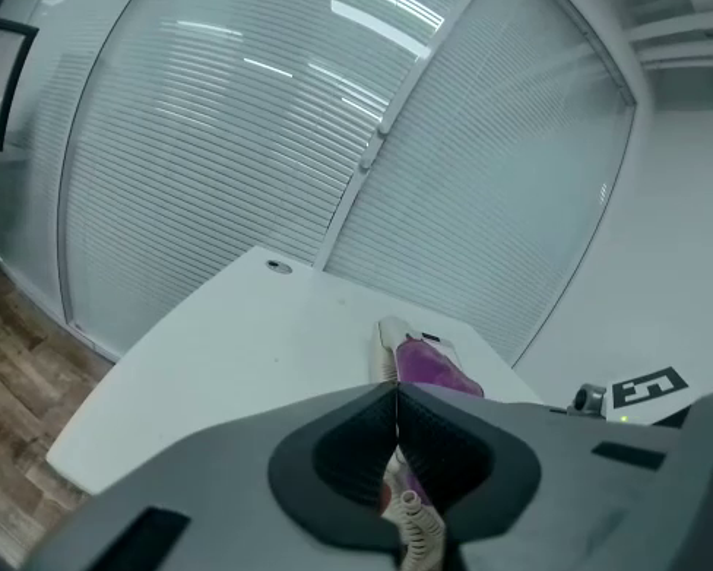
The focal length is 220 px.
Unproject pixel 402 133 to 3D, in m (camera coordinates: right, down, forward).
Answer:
(0.118, -0.438, 0.543)

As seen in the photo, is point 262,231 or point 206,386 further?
point 262,231

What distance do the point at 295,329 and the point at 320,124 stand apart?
52.2cm

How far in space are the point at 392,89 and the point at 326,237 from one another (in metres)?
0.46

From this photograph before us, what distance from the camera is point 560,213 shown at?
0.65 m

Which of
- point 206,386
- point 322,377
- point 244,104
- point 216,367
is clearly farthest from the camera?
point 244,104

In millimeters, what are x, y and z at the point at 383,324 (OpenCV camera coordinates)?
(40, 60, 331)

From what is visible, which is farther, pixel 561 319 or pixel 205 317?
pixel 561 319

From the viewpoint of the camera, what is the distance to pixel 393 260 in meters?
0.70

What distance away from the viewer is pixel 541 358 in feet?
2.71

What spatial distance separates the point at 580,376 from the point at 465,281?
0.71m

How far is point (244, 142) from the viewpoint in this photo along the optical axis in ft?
1.71

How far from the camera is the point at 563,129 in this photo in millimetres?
509

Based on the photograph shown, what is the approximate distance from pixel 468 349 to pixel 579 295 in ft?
2.43

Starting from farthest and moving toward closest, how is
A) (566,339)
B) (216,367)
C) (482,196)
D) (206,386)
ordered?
(566,339)
(482,196)
(216,367)
(206,386)

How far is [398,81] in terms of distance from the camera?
470mm

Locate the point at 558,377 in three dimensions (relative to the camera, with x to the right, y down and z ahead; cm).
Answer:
(90.0, 44.5, 71.1)

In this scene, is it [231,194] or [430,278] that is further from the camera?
[430,278]

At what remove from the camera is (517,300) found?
2.617ft

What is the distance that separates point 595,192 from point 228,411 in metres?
1.40

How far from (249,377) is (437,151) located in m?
0.70

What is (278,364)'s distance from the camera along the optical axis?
0.929ft

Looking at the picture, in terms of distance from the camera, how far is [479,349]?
0.61 metres
